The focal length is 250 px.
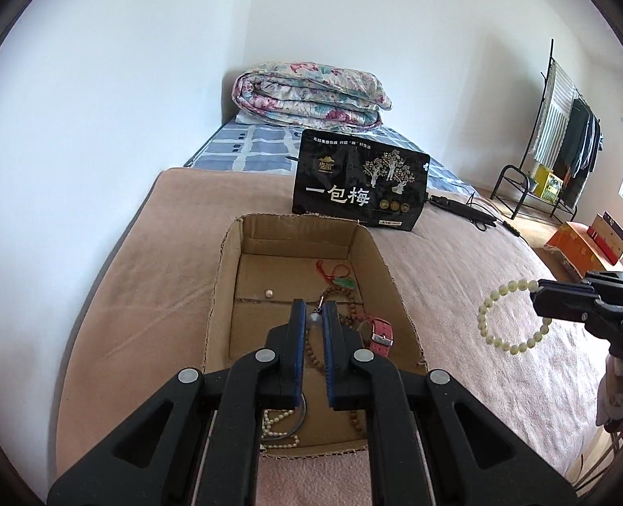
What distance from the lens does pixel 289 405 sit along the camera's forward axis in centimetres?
6.7

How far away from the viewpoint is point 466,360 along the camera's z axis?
0.803 feet

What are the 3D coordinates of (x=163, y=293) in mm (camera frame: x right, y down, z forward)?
(-180, 51, 260)

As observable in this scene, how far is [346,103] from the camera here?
97.7 centimetres

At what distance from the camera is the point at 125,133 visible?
11.23 inches

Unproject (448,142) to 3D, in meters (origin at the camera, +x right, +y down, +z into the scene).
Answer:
(1.092, -0.872, 1.612)

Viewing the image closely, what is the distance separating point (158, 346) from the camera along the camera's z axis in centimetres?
20.9

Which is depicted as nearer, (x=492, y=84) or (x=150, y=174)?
(x=150, y=174)

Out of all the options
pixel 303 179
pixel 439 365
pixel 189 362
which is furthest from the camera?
pixel 303 179

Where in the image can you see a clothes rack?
(560, 132)

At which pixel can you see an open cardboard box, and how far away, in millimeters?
[225, 272], 246 millimeters

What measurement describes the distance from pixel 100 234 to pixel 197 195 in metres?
0.21

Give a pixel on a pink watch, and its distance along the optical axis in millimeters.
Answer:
(381, 332), 197 millimeters

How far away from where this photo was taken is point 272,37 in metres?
1.04

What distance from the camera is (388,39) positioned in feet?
3.55

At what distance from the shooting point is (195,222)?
0.37 m

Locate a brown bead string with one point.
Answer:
(351, 312)

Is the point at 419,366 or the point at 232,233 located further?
the point at 232,233

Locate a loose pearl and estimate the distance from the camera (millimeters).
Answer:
(268, 294), 281 millimeters

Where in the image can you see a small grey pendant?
(315, 318)

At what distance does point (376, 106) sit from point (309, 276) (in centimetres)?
103.8

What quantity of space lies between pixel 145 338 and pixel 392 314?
26.4cm

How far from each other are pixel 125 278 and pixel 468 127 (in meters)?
2.23
